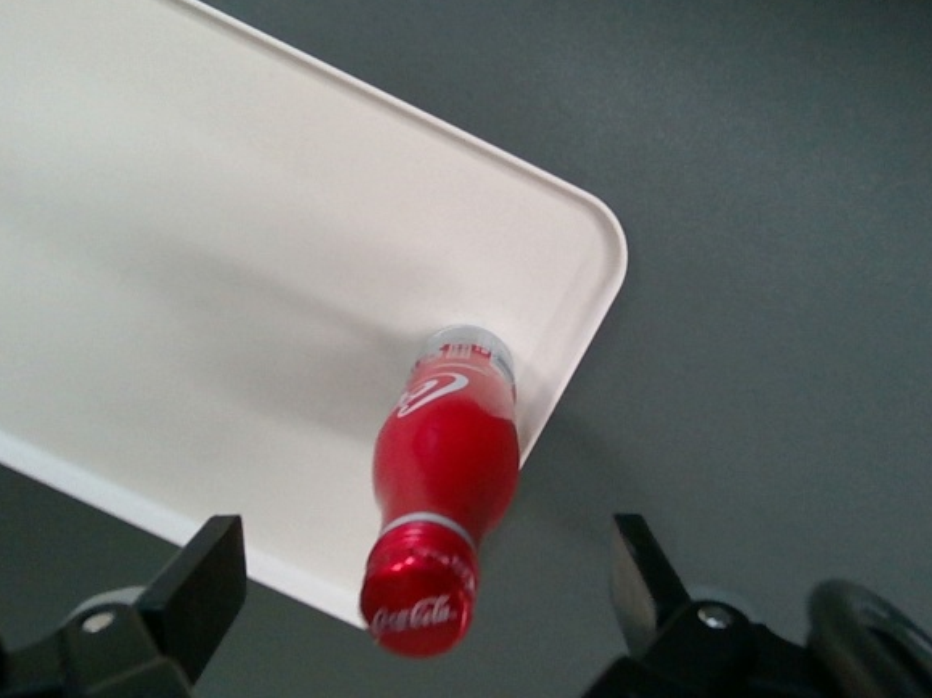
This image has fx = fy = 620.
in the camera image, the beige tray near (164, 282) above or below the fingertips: above
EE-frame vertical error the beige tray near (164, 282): 5 centimetres up
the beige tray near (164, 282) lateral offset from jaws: 14 centimetres to the left
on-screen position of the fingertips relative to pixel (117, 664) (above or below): above
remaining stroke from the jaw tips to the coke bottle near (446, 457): 4 centimetres
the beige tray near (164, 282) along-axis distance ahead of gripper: 17 centimetres
